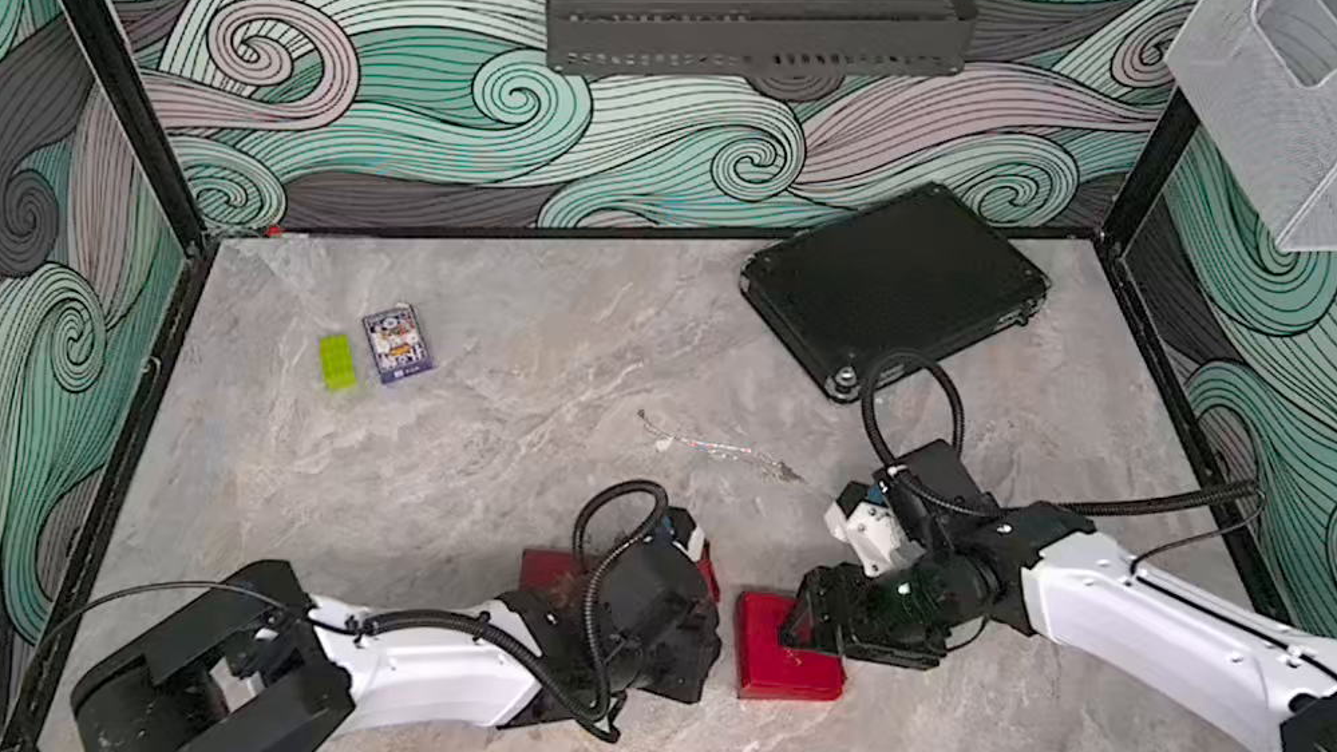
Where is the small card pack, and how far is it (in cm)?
(398, 343), 110.4 cm
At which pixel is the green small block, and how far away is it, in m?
(339, 365), 1.087 m
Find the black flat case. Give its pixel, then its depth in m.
(866, 324), 1.084 m
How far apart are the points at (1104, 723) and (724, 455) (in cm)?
41.5
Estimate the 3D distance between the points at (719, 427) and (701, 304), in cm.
17.8
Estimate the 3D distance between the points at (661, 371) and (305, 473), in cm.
39.9
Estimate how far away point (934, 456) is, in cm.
71.6
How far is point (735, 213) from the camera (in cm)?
126.0
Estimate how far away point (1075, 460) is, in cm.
102.7
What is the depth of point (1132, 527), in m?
0.973
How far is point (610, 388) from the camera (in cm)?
108.8
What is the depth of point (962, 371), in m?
1.103
